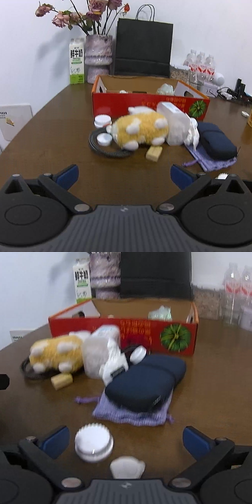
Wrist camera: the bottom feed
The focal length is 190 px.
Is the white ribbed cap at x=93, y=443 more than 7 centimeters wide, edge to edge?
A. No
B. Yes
A. No
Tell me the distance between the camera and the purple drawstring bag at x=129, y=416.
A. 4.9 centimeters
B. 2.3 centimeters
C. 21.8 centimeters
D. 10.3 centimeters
C. 21.8 centimeters
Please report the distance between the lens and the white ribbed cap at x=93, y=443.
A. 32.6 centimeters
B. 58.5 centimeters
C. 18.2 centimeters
C. 18.2 centimeters
